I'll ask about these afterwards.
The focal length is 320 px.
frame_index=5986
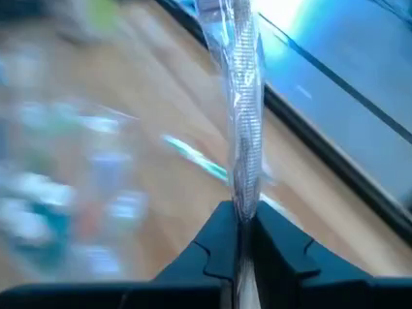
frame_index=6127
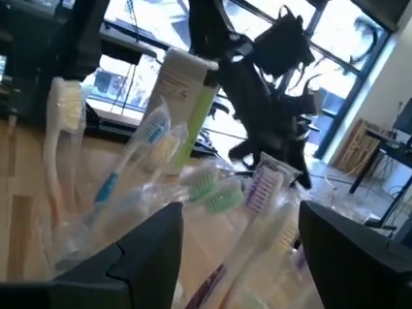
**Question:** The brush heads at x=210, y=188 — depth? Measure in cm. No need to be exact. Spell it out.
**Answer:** Nineteen centimetres

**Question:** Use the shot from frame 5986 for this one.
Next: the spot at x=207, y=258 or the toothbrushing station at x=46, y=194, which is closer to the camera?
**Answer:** The spot at x=207, y=258

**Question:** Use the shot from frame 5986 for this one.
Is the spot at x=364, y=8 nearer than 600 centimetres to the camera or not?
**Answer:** Yes

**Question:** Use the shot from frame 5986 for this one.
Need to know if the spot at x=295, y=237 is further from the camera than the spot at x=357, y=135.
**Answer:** No

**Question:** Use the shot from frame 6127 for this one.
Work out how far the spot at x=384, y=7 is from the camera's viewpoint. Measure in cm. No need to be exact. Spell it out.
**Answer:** Four hundred forty-five centimetres

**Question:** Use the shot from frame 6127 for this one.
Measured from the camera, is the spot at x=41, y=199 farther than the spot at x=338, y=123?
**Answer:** No

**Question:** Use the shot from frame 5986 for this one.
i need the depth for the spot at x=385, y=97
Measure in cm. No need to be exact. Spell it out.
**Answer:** Two hundred two centimetres

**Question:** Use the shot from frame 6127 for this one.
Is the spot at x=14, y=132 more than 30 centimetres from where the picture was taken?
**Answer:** Yes

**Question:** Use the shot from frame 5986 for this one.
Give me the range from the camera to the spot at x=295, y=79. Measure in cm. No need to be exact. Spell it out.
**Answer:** Two hundred four centimetres

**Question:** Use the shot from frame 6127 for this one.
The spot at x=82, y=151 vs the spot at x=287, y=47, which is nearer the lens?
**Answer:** The spot at x=287, y=47

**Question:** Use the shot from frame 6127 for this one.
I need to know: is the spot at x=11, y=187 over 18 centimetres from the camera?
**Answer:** Yes

